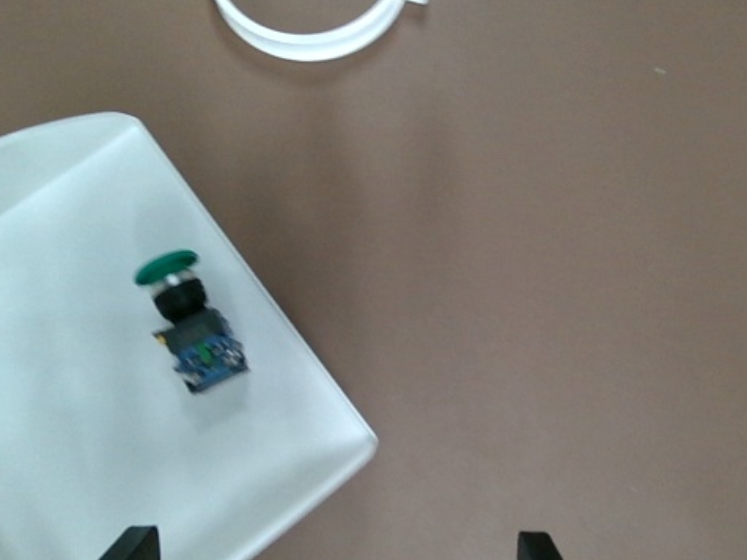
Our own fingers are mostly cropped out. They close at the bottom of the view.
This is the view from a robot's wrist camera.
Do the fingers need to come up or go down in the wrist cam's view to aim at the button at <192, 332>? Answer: up
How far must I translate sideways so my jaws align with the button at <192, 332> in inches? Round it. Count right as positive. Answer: -4
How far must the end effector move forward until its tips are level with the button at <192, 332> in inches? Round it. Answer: 7
